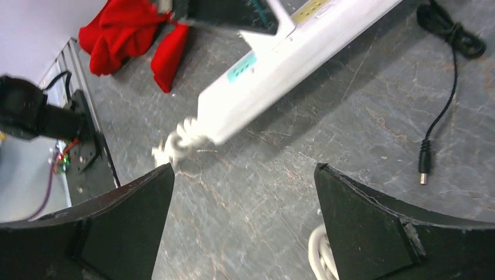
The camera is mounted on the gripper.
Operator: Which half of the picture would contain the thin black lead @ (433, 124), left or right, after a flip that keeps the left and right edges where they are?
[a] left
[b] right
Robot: [b]
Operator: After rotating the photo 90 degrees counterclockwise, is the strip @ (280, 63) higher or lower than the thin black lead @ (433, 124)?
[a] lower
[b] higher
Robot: [a]
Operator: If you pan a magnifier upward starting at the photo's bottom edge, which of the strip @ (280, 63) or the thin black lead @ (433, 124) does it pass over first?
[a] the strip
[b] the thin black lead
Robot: [b]
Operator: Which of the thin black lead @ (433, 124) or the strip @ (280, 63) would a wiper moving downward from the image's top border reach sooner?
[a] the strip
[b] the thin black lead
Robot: [a]
